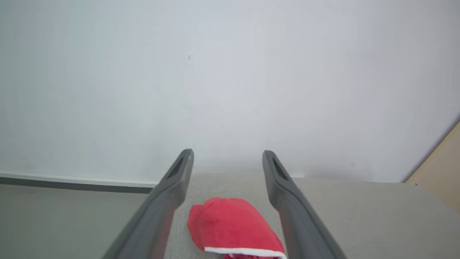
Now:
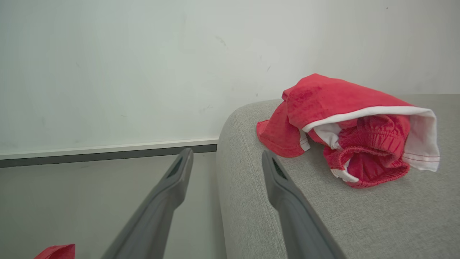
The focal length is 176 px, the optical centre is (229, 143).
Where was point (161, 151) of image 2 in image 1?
[117, 187]
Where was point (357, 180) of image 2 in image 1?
out of view
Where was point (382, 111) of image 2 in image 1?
[248, 253]
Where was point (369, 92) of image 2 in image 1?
[249, 232]
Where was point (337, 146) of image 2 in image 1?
[232, 256]
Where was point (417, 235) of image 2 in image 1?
out of view
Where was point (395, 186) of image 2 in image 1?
out of view
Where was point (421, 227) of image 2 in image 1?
out of view
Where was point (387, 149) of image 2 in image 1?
out of view
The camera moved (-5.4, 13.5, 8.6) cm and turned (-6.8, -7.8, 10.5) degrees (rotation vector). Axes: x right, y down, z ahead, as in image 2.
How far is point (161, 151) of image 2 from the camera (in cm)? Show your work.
In image 1: (117, 187)
Lens distortion: small
Without the rotation = (117, 187) rotated by (6.8, 7.8, -10.5) degrees = (157, 179)
Disparity in y = 179 - 151 = 28 px
Pixels from centre = 179 - 143 = 36 px
Depth = (focal length * move down - pixels from centre * move ahead) / disparity = (176 * 13.5 - 36 * 8.6) / 28 = (2376 - 309.6) / 28 = 2066.4 / 28 = 73.8 cm
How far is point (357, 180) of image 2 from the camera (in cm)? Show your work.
In image 1: out of view, so can't triangulate
Estimated depth ≈ 18.2 cm
